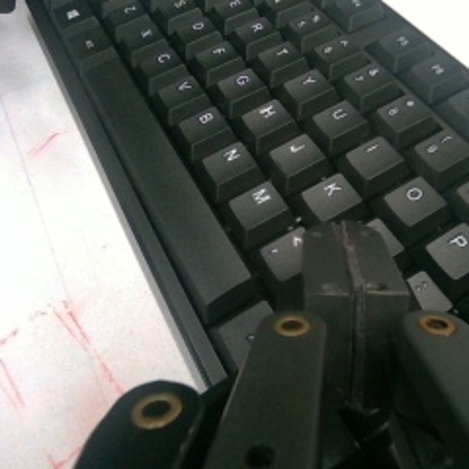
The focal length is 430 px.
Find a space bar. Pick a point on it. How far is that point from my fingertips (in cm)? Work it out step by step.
Where the fingertips would meet: pixel (333, 258), depth: about 11.2 cm
Space bar: pixel (215, 278), depth: about 11.4 cm
Ahead = object depth - fingertip depth = 11.4 - 11.2 = 0.2 cm
Right of the fingertips: about -3.1 cm
Down from the fingertips: about 0.5 cm
Straight-line distance = sqrt(ahead^2 + right^2 + down^2) = sqrt(0.2^2 + (-3.1)^2 + 0.5^2) = 3.1 cm
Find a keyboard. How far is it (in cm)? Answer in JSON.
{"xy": [282, 116], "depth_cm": 14.0}
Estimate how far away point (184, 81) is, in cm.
15.2
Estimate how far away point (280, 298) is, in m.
0.111
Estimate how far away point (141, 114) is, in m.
0.147
